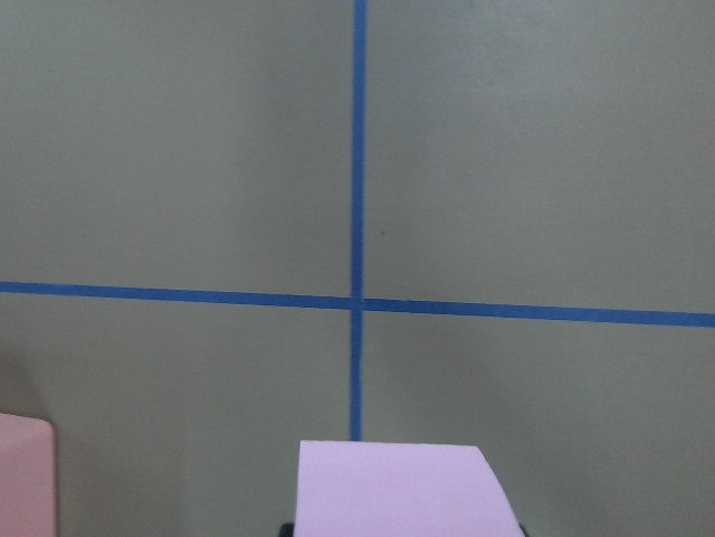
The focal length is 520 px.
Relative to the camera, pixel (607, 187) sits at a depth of 38.8 centimeters.
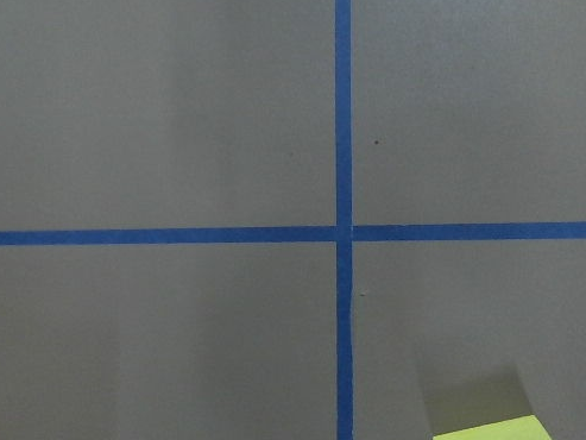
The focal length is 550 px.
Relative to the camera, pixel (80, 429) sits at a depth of 37.3 centimeters.
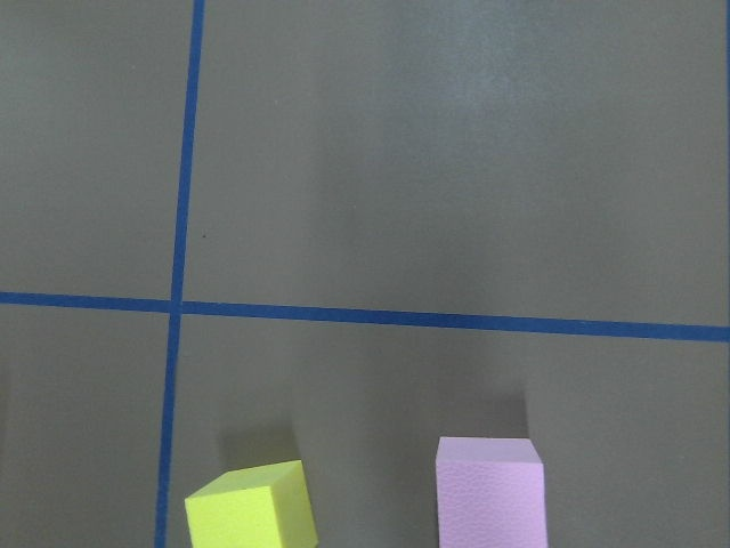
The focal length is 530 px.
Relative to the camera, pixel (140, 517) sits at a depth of 41.1 centimeters.
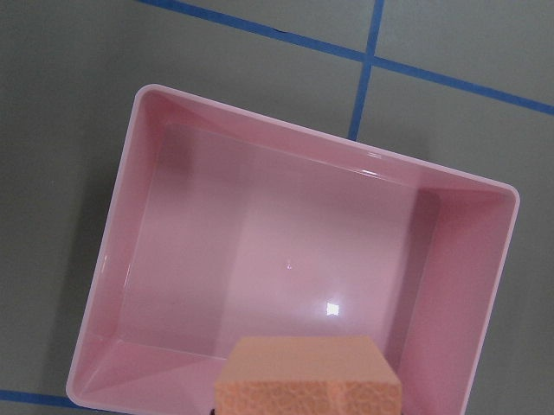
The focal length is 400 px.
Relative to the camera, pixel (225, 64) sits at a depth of 39.9 centimeters.
